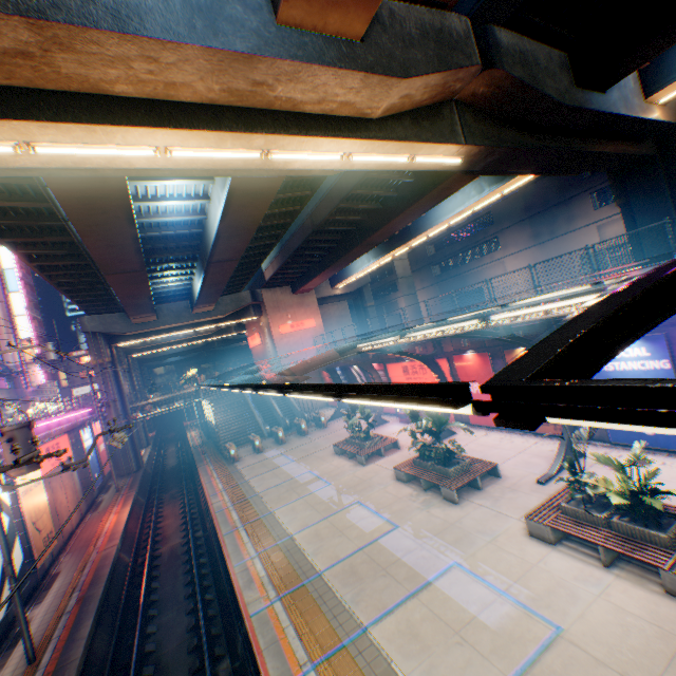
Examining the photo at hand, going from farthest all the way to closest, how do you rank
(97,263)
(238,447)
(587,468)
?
1. (238,447)
2. (97,263)
3. (587,468)

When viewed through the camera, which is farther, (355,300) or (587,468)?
(355,300)

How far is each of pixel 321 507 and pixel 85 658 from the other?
8.89m

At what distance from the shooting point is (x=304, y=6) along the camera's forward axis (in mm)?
6828

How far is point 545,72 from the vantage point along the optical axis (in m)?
11.3

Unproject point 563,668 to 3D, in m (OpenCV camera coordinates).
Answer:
(4.33, 6.34, 6.49)

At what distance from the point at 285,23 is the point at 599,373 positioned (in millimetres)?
15854

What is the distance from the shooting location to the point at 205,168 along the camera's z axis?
884 cm

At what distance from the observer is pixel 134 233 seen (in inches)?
576

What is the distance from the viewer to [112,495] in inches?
1027

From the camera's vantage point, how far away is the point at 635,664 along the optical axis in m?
6.24

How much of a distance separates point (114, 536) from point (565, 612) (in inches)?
820

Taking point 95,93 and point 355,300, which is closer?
point 95,93

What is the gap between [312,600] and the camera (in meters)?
9.93

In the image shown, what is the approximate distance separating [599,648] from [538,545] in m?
3.15

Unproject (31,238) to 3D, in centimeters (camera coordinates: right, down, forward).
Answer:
(-1426, -464, 1571)

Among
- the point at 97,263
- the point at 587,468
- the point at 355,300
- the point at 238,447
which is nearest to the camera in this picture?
the point at 587,468

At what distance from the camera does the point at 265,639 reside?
8.98m

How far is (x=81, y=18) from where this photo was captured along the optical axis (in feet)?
17.7

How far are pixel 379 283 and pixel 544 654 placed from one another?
55.9 meters

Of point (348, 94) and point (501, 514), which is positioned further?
point (501, 514)

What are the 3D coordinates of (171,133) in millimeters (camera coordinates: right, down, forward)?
(-3597, -4419, 7309)

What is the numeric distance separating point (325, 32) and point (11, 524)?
18628 mm
